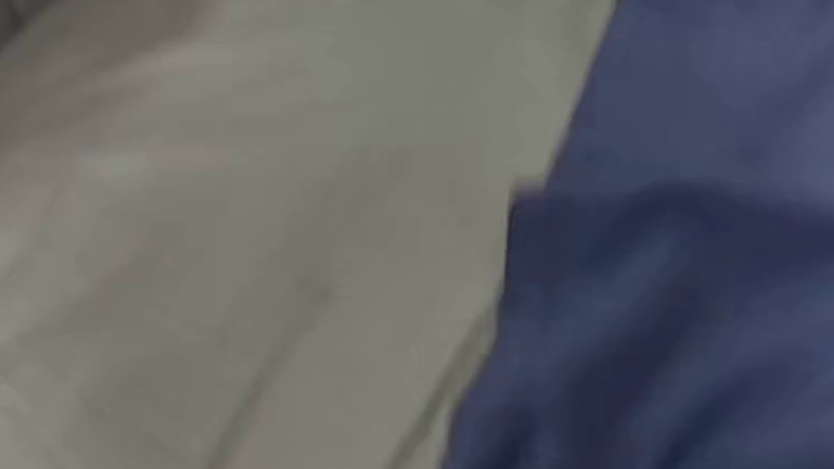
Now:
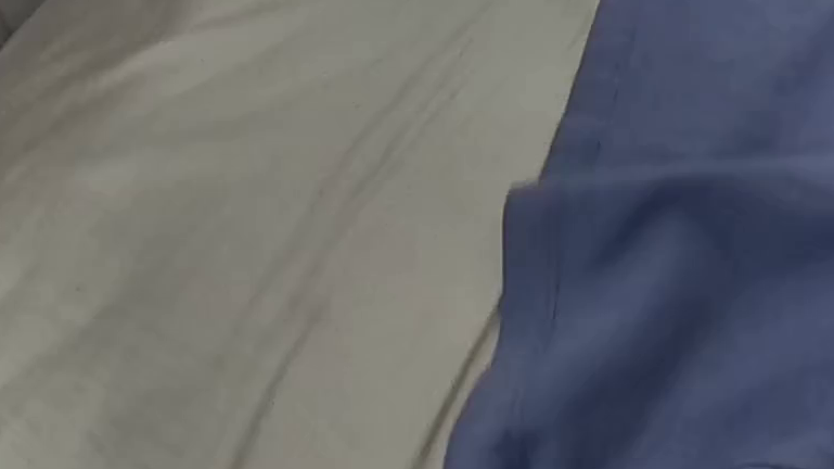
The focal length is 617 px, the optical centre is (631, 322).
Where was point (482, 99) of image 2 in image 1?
[488, 114]
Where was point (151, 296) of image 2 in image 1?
[155, 272]
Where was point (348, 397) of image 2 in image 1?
[350, 372]
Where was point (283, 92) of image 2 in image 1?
[297, 97]
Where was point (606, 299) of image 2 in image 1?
[604, 292]
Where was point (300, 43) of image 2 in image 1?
[315, 55]
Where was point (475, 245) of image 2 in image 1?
[480, 240]
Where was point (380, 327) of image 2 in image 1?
[384, 309]
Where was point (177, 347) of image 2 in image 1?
[178, 320]
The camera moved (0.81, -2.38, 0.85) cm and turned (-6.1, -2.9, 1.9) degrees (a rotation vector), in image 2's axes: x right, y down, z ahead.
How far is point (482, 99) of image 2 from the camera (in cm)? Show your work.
Match in image 1: (488, 114)
Lens distortion: too large to triangulate
Depth by eye ≈ 23.3 cm
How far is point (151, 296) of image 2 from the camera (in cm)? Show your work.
Match in image 1: (155, 272)
Lens distortion: too large to triangulate
Depth by eye ≈ 18.5 cm
